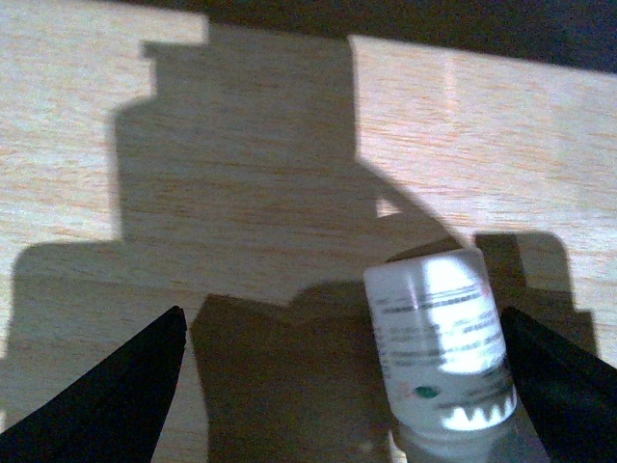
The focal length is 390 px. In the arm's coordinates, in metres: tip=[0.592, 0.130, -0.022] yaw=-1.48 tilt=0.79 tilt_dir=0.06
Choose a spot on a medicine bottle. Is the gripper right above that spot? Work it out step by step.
Medicine bottle: at (439, 338)
Spot straight below the gripper: (336, 323)
Error right in the picture: about 0.021 m
Error up in the picture: about -0.004 m
Picture right, in the arm's axes = (cos(yaw), sin(yaw)) = (cos(-1.48), sin(-1.48)) = (0.091, -0.996)
Picture up, in the arm's axes = (-sin(yaw), cos(yaw)) = (0.996, 0.091)
Move = error right * picture right + error up * picture up = 0.021 * (0.091, -0.996) + (-0.004) * (0.996, 0.091) = (-0.002, -0.021) m
Goal = tip + move = (0.592, 0.130) + (-0.002, -0.021) = (0.590, 0.109) m
Distance to move = sqrt((-0.002)^2 + (-0.021)^2) = 0.021 m
Lined up (within 0.02 m)? 0.021 >= 0.02, so no
